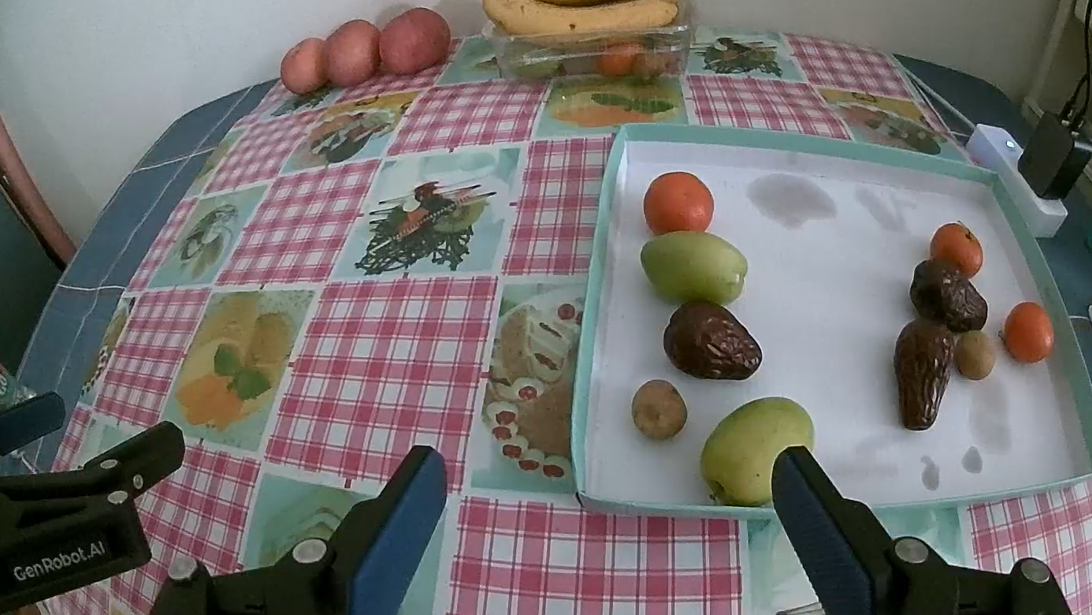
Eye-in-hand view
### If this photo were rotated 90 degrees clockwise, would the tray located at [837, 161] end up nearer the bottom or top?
bottom

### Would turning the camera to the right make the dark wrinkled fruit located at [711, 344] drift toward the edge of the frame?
no

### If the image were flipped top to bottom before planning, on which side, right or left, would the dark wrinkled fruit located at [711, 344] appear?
right

